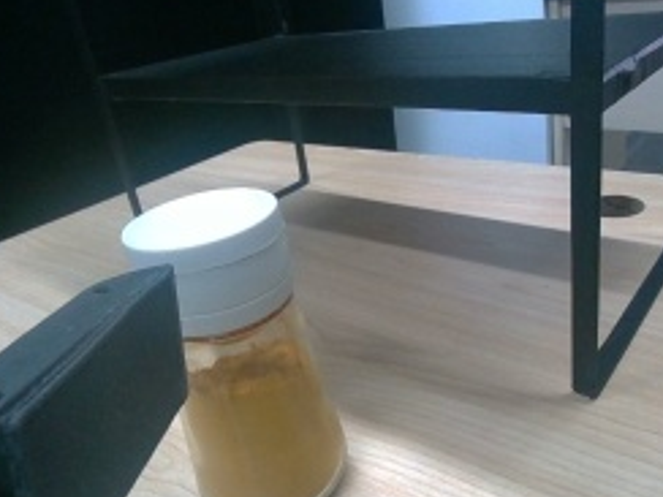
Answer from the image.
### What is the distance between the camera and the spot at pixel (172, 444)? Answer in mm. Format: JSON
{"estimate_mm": 367}

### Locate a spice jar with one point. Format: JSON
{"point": [240, 357]}

